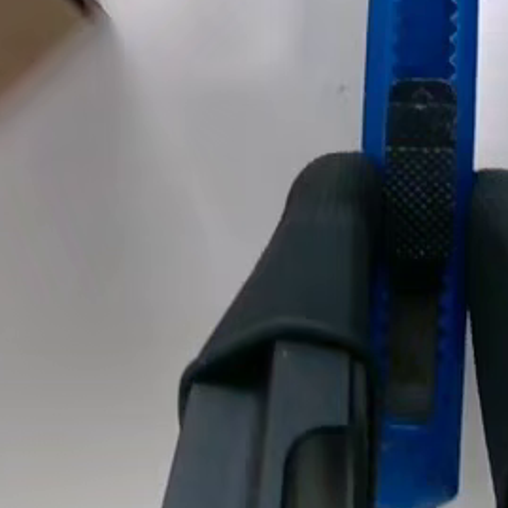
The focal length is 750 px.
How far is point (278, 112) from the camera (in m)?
0.139
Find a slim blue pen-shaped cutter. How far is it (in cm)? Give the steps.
Pixel: (418, 106)
Opposite edges: (366, 106), (473, 111)
Span in the image = sqrt((473 - 366)^2 + (111 - 106)^2) = 107 px
Actual span ≈ 1.4 cm
Distance from the camera = focal length * actual span / span in the image = 750 * 1.4 / 107 = 9.8 cm
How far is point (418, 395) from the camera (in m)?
0.088
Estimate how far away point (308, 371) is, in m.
0.060
